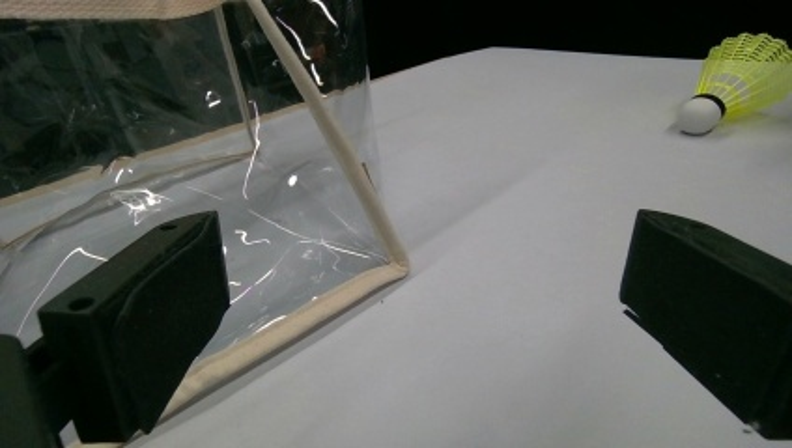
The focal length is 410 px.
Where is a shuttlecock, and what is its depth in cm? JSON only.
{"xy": [746, 70], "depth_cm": 30.6}
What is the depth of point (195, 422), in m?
0.153
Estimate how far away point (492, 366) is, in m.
0.160
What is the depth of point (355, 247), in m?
0.237
